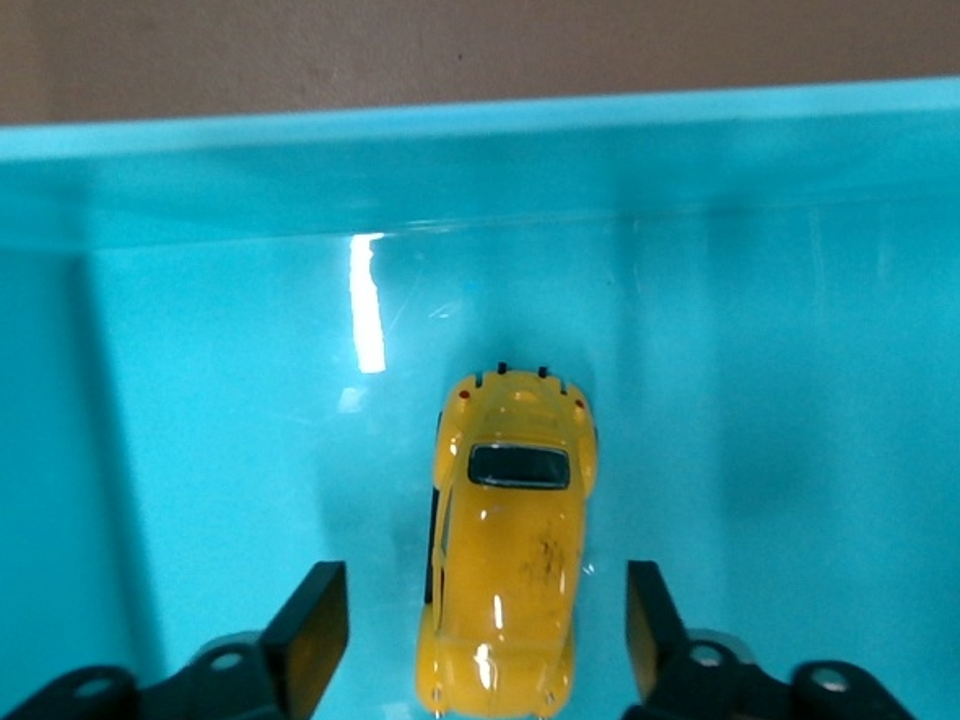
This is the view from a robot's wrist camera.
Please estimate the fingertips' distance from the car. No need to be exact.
2 cm
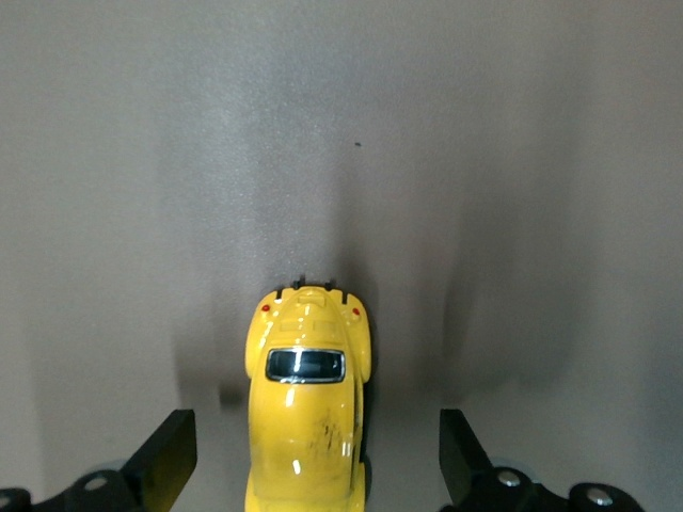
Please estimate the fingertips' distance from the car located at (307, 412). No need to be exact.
3 cm
